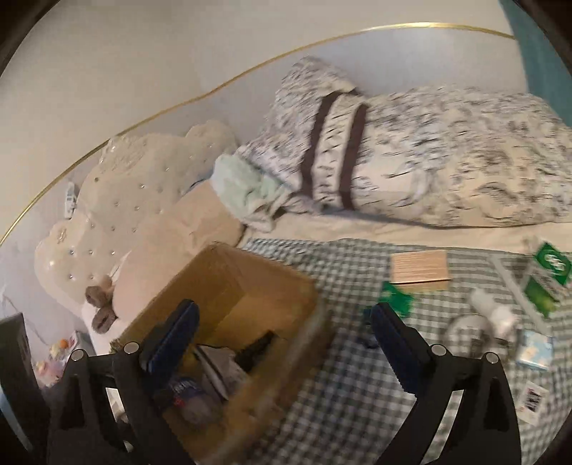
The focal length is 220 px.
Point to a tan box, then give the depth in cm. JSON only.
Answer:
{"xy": [420, 267], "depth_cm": 32.6}

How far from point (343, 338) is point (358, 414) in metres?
0.128

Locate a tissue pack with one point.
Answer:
(536, 349)

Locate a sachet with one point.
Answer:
(533, 397)

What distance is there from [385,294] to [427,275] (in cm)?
8.1

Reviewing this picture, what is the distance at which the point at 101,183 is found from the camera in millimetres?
825

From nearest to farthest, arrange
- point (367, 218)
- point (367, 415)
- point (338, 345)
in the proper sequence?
point (367, 415), point (338, 345), point (367, 218)

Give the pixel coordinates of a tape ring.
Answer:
(468, 329)

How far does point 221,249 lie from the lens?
365mm

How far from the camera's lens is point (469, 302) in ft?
0.848

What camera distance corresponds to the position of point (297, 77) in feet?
2.191

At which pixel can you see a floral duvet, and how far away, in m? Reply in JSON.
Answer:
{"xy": [411, 143], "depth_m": 0.374}

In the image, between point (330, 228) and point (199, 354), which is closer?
point (199, 354)

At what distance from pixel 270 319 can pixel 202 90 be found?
1.732 m

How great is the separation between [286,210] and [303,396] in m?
0.549

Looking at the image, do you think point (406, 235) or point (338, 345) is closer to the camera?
point (338, 345)

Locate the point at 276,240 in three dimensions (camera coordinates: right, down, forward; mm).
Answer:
(-27, 0, 584)

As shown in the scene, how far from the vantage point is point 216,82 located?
1.244 meters

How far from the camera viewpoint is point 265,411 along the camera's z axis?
0.193m

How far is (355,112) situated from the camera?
17.55 inches

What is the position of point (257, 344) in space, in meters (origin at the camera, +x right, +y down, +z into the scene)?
(-0.041, 0.149, 0.289)

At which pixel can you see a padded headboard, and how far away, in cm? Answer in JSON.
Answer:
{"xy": [125, 186], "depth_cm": 93.4}

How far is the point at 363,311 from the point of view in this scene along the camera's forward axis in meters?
0.340
